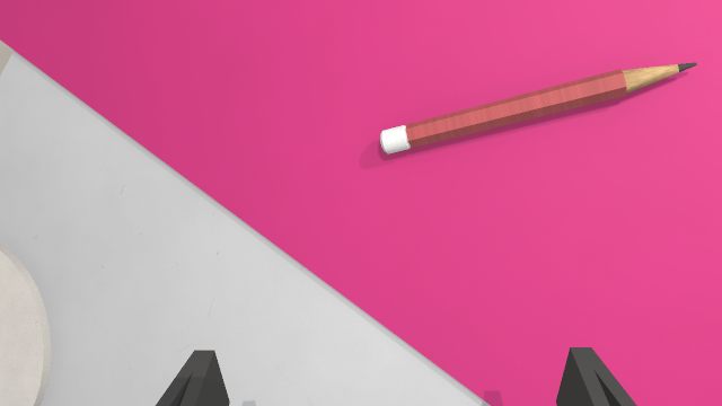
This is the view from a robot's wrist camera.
Query: What left-right shift would put the TCP in line with the pencil? (Unit: mm)
Result: 42 mm right
Query: What left-right shift would put the TCP in line with the point at (x=556, y=98)? (Unit: mm)
Result: 51 mm right
Query: What left-right shift would put the TCP in line with the point at (x=616, y=316)? (Unit: mm)
Result: 71 mm right
Query: What left-right shift would put the TCP in line with the point at (x=16, y=187)? (Unit: mm)
Result: 174 mm left
